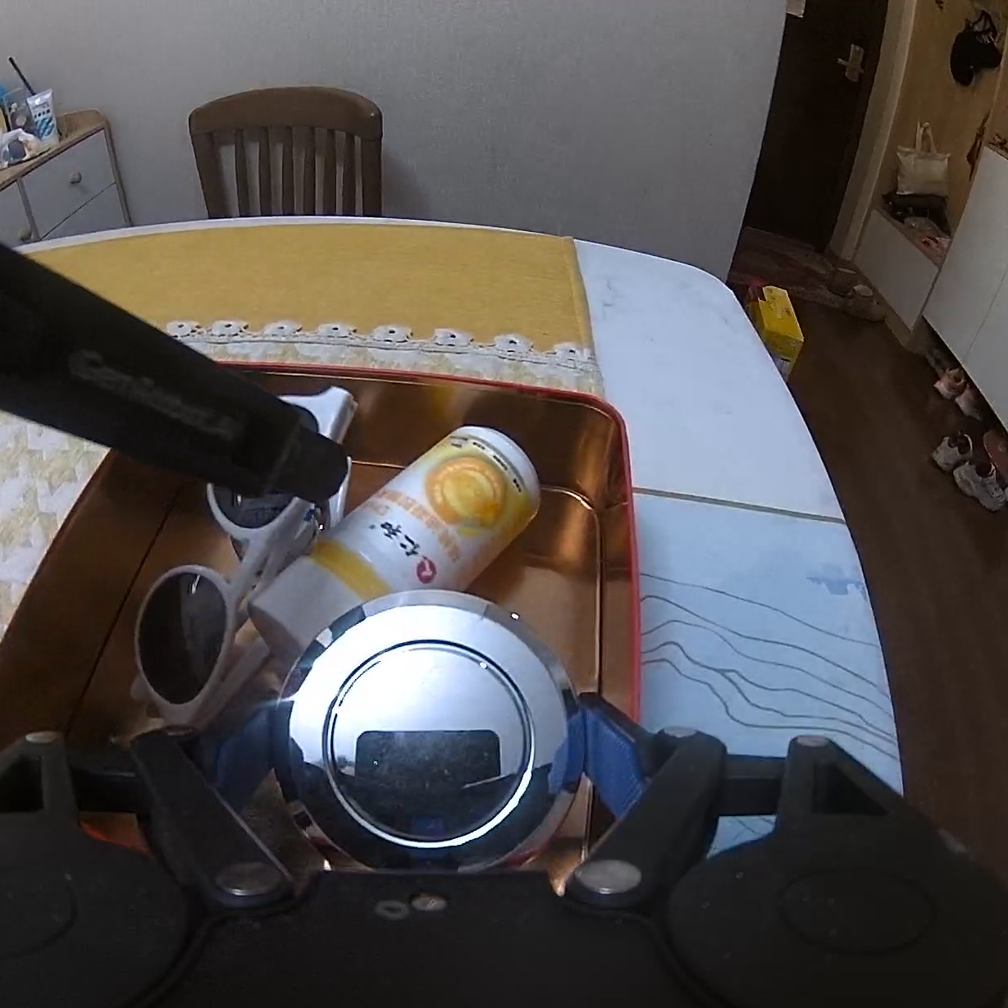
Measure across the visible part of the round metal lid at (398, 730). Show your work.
Real size ≈ 5.7 cm
Edges: (289, 730), (568, 730)
Size in the image = 568 − 289 = 279 px
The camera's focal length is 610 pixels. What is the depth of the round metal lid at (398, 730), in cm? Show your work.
Distance from the camera = focal length × real size ÷ size in the image = 610 × 5.7 ÷ 279 = 12.5 cm
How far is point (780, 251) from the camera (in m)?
2.08
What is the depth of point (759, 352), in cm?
34.8
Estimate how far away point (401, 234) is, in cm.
42.4
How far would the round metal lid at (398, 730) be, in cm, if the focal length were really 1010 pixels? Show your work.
Distance from the camera = focal length × real size ÷ size in the image = 1010 × 5.7 ÷ 279 = 20.6 cm
